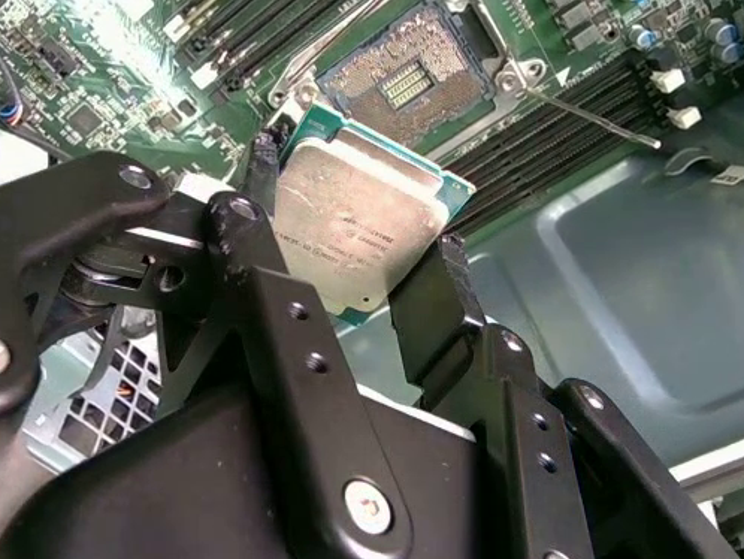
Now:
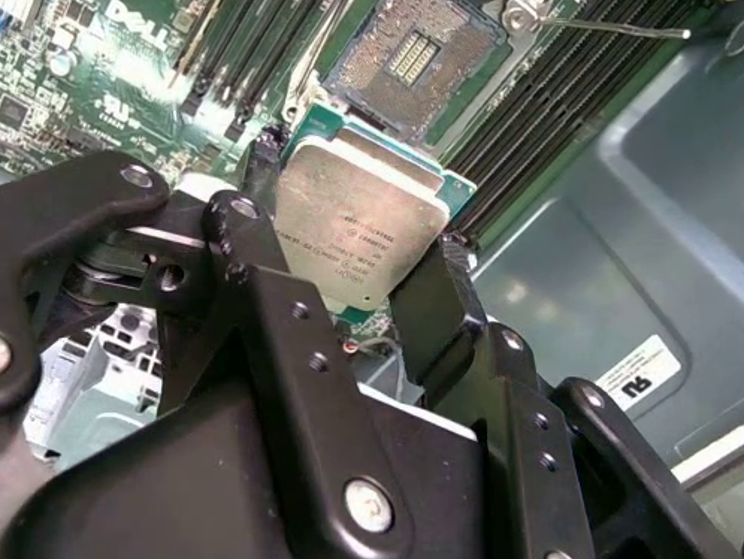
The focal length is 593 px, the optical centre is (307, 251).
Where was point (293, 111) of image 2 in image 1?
[279, 97]
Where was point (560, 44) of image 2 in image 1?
[536, 117]
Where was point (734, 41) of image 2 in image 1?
[673, 163]
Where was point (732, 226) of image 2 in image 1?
[637, 320]
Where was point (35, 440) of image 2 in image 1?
out of view
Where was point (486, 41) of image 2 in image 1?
[475, 92]
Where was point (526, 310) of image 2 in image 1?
hidden
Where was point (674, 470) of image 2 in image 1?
hidden
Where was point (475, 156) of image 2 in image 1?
hidden
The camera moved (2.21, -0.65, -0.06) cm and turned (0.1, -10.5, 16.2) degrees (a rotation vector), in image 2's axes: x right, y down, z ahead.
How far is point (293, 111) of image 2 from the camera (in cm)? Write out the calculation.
Match in image 1: (279, 97)
Lens distortion: small
Corrected for the turn = (279, 97) rotated by (-0.1, 10.5, -16.2) degrees = (345, 97)
Parallax in x = 345 - 293 = 52 px
Pixels from centre = 345 - 307 = 38 px
Depth = (focal length * move right - pixels from centre * move ahead) / parallax = (593 * 2.21 - 38 * (-0.06)) / 52 = (1310.53 - (-2.28)) / 52 = 1312.81 / 52 = 25.2 cm
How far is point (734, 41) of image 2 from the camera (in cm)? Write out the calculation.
Match in image 1: (673, 163)
Lens distortion: small
Corrected for the turn = (673, 163) rotated by (-0.1, 10.5, -16.2) degrees = (795, 22)
Parallax in x = 795 - 734 = 61 px
Pixels from centre = 795 - 307 = 488 px
Depth = (focal length * move right - pixels from centre * move ahead) / parallax = (593 * 2.21 - 488 * (-0.06)) / 61 = (1310.53 - (-29.28)) / 61 = 1339.81 / 61 = 22.0 cm
